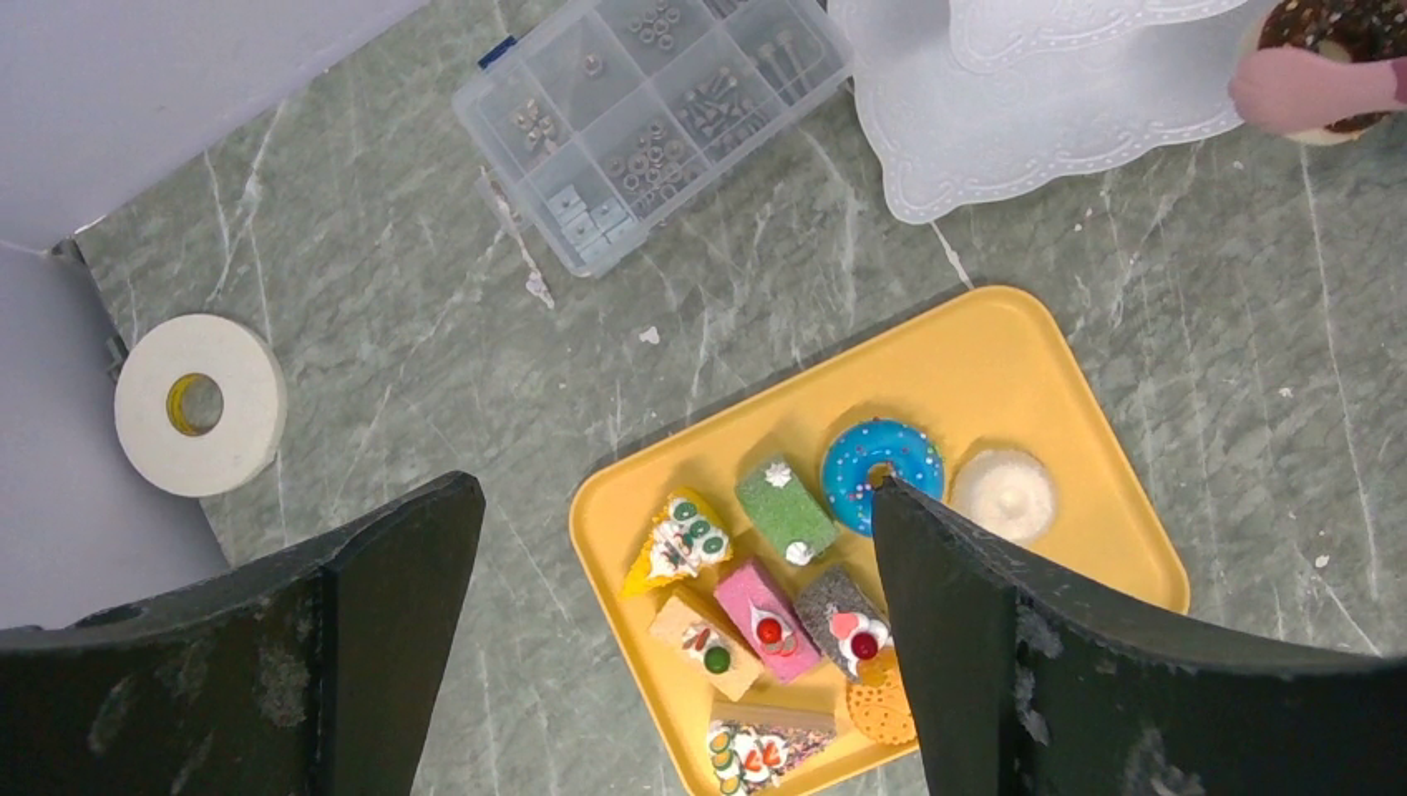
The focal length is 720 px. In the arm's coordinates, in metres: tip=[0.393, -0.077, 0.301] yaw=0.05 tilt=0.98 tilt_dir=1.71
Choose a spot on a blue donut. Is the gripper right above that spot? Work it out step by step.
Blue donut: pixel (876, 443)
Going straight down, the gripper lands at: (750, 471)
Gap right in the picture ≈ 0.069 m
Gap up in the picture ≈ 0.017 m
Picture right, in the arm's axes = (cos(yaw), sin(yaw)) = (cos(0.05), sin(0.05)) = (0.999, 0.050)
Picture up, in the arm's axes = (-sin(yaw), cos(yaw)) = (-0.050, 0.999)
Move = gap right · picture right + gap up · picture up = 0.069 · (0.999, 0.050) + 0.017 · (-0.050, 0.999) = (0.068, 0.020) m
Goal = tip + move = (0.393, -0.077) + (0.068, 0.020) = (0.461, -0.057) m
Length of the move = √(0.068² + 0.020²) = 0.071 m
Lined up (within 0.02 m)? 0.071 ≥ 0.02, so no
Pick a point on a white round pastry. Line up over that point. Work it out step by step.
White round pastry: pixel (1004, 490)
Going straight down, the gripper lands at: (750, 471)
Gap right in the picture ≈ 0.138 m
Gap up in the picture ≈ -0.009 m
Picture right, in the arm's axes = (cos(yaw), sin(yaw)) = (cos(0.05), sin(0.05)) = (0.999, 0.050)
Picture up, in the arm's axes = (-sin(yaw), cos(yaw)) = (-0.050, 0.999)
Move = gap right · picture right + gap up · picture up = 0.138 · (0.999, 0.050) + (-0.009) · (-0.050, 0.999) = (0.138, -0.002) m
Goal = tip + move = (0.393, -0.077) + (0.138, -0.002) = (0.531, -0.079) m
Length of the move = √(0.138² + (-0.002)²) = 0.138 m
Lined up already (within 0.02 m)? 0.138 ≥ 0.02, so no
